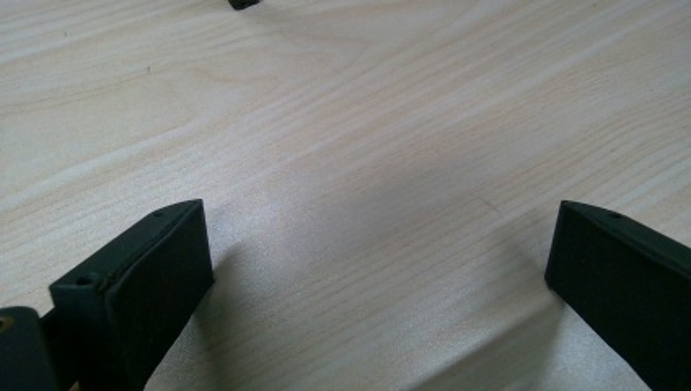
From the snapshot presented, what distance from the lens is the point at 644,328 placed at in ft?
0.232

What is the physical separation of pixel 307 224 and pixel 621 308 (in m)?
0.099

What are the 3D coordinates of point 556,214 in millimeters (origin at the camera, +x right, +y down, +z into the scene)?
(85, 7, 141)

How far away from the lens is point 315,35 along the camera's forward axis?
18.9 cm

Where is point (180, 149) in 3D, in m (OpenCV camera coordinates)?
(-0.073, -0.021, 0.155)

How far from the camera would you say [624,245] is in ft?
0.243

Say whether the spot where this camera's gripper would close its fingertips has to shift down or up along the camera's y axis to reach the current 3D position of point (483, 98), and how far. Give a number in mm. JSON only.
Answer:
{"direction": "up", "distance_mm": 54}

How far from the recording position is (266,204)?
0.143m

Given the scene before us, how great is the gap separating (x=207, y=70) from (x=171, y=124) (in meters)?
0.035

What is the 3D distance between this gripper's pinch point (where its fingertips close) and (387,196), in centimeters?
3.3

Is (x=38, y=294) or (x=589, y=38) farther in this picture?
(x=589, y=38)

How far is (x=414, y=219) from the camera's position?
0.140 meters

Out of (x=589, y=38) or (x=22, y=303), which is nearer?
(x=22, y=303)

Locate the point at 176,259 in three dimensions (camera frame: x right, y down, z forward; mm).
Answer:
(-39, 15, 81)

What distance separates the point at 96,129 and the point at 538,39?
0.737 feet

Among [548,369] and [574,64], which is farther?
[574,64]

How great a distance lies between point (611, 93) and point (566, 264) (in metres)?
0.126

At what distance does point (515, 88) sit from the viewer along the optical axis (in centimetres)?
17.2

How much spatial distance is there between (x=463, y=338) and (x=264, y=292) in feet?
0.232

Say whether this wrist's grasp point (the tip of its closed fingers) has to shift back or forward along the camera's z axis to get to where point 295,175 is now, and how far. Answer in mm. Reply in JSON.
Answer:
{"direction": "forward", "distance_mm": 35}

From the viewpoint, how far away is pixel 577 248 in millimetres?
88

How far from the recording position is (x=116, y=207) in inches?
5.58

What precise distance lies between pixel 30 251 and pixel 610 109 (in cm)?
25.5

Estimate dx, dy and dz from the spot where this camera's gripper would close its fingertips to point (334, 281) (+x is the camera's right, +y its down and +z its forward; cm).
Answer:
(-1.3, 2.3, 1.5)

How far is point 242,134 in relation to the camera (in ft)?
0.520
